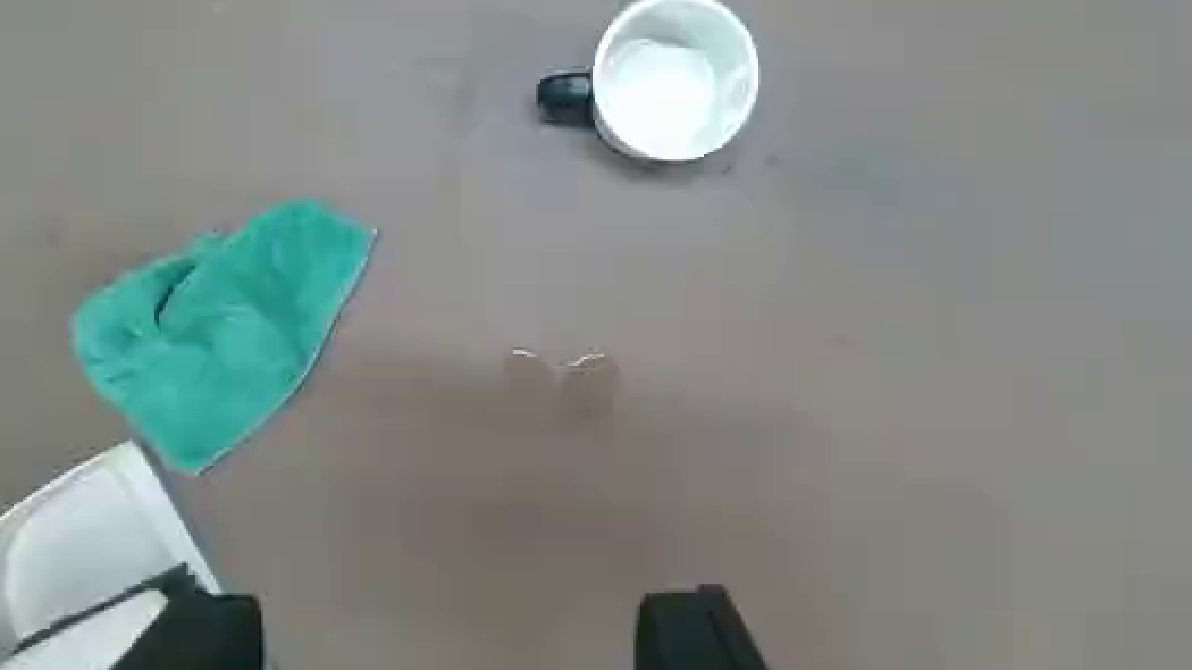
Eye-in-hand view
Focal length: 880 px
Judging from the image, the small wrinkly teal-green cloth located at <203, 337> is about 0.21 m long.
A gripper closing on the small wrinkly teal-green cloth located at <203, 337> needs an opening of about 0.12 m.
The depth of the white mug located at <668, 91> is 0.57 m.
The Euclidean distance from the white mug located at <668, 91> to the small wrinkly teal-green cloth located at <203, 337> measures 0.35 m.
